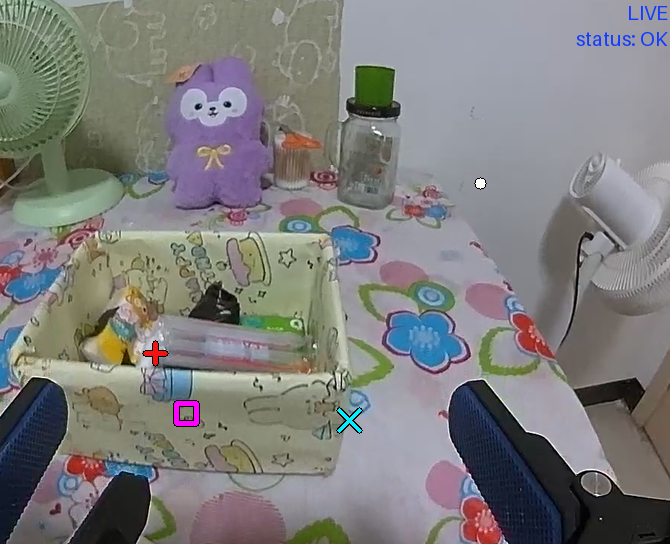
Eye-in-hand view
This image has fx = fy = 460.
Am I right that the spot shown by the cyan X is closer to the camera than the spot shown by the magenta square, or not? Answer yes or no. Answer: No
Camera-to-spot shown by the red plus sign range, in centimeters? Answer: 25.9
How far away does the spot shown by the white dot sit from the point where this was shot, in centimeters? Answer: 78.0
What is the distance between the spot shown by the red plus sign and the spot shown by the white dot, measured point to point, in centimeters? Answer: 66.9
